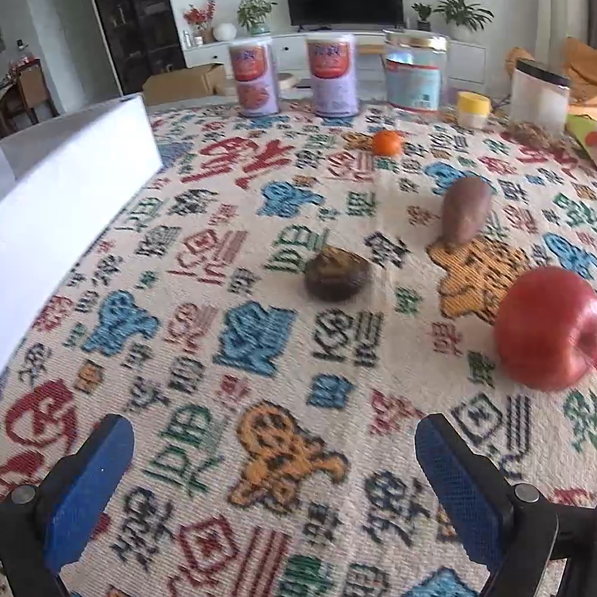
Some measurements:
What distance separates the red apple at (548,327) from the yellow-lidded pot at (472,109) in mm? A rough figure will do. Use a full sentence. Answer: Taking depth into account, the red apple at (548,327) and the yellow-lidded pot at (472,109) are 385mm apart.
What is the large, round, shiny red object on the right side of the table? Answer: A red apple.
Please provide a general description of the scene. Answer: The photograph shows a table covered with a colourful patterned cloth, on which several small items and some fruit are spread out. Canisters and jars stand towards the far end, and a living area with plants and furniture is visible in the background. Two blue-padded gripper fingers appear at the lower edges of the view.
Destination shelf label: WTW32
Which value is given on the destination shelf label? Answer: The destination shelf label gives the value WTW32.
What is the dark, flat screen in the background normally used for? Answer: It is normally used for watching programmes and films.
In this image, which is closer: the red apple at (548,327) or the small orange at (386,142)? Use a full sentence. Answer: Looking at the red apple at (548,327) and the small orange at (386,142), the camera sits closer to the red apple.
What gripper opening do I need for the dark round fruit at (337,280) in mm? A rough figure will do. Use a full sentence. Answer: The width across the dark round fruit at (337,280) works out to 39mm.
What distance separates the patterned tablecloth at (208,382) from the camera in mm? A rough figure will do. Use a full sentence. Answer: Along the camera's viewing axis, the patterned tablecloth at (208,382) is 199mm out.
